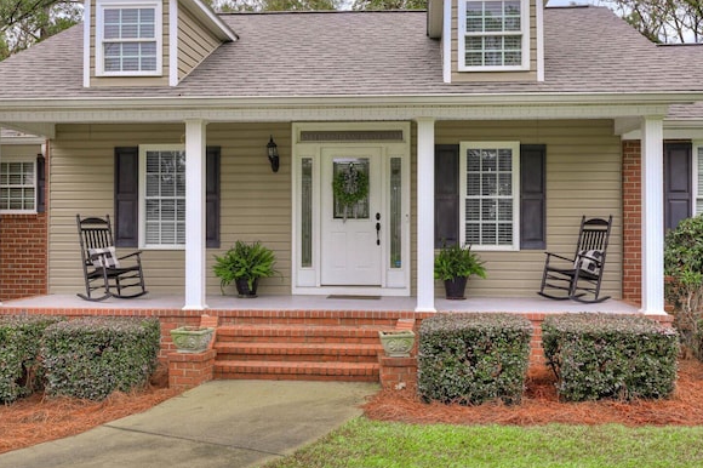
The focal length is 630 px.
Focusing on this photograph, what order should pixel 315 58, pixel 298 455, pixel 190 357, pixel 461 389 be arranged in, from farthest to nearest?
pixel 315 58
pixel 190 357
pixel 461 389
pixel 298 455

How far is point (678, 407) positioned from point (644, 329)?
64 centimetres

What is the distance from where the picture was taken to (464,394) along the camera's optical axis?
16.4ft

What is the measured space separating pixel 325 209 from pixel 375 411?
395cm

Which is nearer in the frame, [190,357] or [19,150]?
[190,357]

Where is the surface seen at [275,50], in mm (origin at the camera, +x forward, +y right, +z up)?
(8742, -1058, 2568)

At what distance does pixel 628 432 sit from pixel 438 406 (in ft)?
4.55

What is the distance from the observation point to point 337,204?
839 centimetres

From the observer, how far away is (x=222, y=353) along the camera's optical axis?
6.38 meters

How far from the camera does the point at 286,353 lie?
6.33m

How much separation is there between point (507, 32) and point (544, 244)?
107 inches

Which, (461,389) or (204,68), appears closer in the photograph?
(461,389)

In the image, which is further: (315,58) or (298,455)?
(315,58)

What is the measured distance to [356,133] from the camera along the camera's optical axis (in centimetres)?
822

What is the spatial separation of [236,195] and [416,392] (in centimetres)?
427

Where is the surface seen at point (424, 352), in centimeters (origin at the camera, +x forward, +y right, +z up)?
(506, 59, -96)

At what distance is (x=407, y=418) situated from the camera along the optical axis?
4.69 meters

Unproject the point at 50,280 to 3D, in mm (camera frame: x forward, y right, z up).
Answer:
(8620, -4103, -635)

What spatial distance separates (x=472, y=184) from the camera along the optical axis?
820 centimetres

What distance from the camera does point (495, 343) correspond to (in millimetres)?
5005

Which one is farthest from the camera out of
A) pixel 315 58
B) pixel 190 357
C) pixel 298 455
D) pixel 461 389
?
pixel 315 58

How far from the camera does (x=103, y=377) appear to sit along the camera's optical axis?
545 cm

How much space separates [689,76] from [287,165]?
5594 mm
